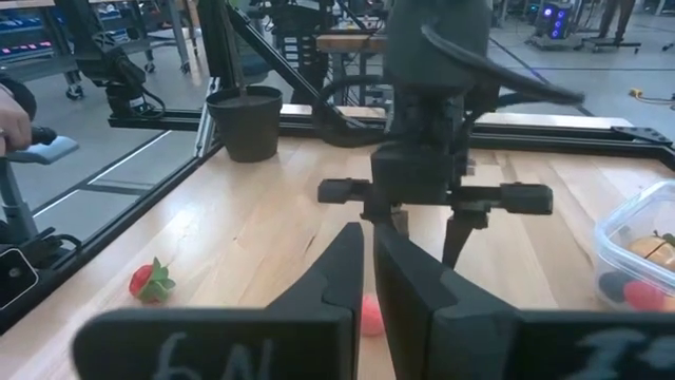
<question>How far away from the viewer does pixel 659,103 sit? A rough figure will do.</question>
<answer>3052 mm</answer>
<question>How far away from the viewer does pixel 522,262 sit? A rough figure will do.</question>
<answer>349 mm</answer>
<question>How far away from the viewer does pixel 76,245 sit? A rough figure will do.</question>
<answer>381 mm</answer>
